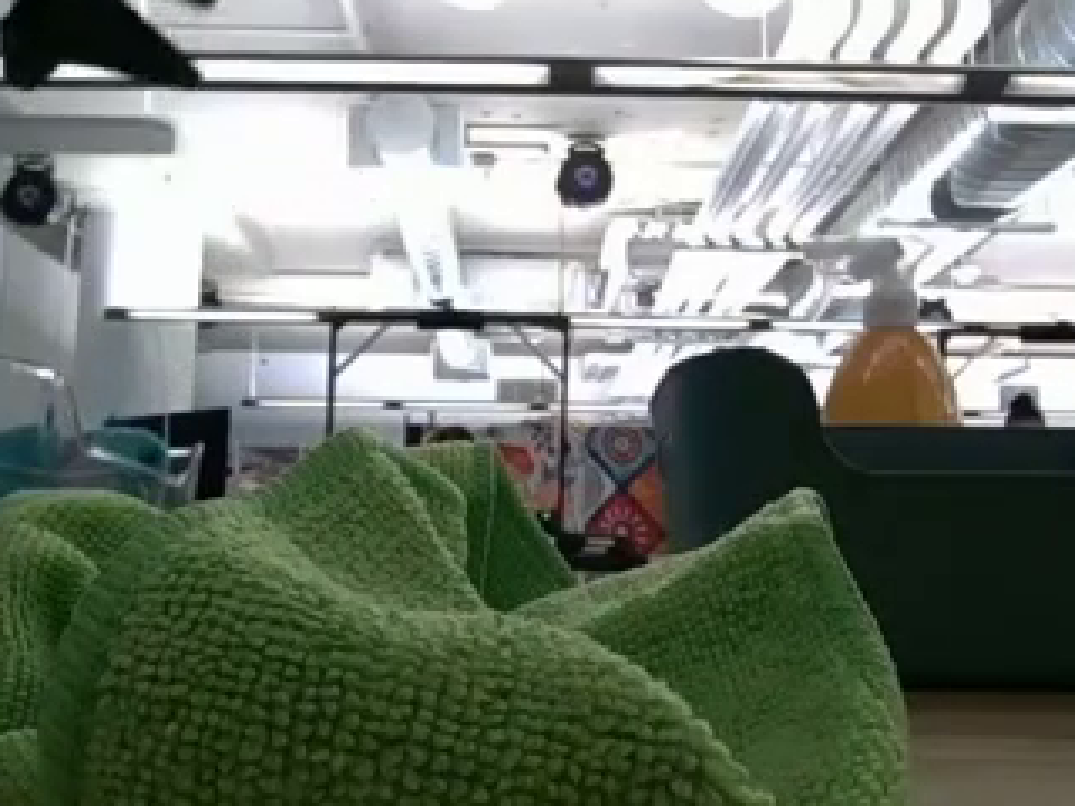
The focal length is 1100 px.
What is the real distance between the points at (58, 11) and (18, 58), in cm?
3.2
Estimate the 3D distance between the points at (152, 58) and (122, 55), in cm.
1.4
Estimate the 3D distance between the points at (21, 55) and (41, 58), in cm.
1.5
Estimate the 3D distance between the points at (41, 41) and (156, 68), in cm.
5.4
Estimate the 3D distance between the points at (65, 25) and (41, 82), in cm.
5.7
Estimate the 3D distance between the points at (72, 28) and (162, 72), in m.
0.047
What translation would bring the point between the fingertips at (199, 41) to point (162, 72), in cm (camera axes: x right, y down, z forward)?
-2.3, 0.8, 1.6
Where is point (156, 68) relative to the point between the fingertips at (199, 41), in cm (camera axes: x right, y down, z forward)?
-2.6, 0.6, 1.6
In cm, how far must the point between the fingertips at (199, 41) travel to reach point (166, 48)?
3.2
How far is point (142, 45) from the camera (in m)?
0.528
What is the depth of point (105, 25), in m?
0.528
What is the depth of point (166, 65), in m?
0.527
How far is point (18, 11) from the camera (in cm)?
52.3
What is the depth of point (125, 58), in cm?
52.3
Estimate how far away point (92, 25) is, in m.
0.526
